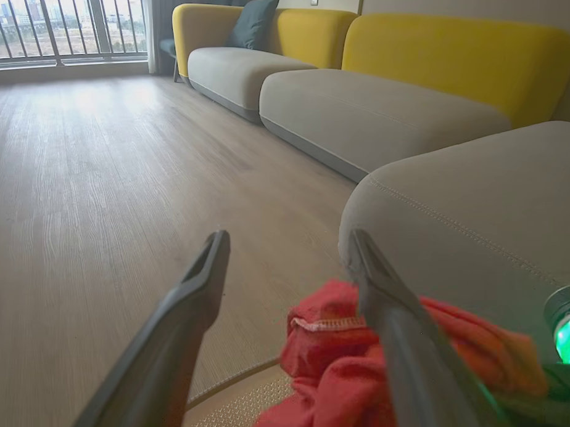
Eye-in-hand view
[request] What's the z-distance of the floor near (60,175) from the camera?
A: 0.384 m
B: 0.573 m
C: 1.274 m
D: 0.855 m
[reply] C
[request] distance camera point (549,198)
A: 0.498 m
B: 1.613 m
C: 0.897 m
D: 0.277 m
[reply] A
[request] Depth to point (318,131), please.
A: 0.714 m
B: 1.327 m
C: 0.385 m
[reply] B
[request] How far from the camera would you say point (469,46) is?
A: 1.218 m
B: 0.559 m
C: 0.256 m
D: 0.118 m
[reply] A
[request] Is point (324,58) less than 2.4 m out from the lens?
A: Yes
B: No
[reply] A
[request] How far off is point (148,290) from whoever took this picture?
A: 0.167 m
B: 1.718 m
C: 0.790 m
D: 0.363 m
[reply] C
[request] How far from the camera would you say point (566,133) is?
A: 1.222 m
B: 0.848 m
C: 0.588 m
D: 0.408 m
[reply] B
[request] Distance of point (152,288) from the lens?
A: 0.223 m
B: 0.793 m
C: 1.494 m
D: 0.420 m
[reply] B
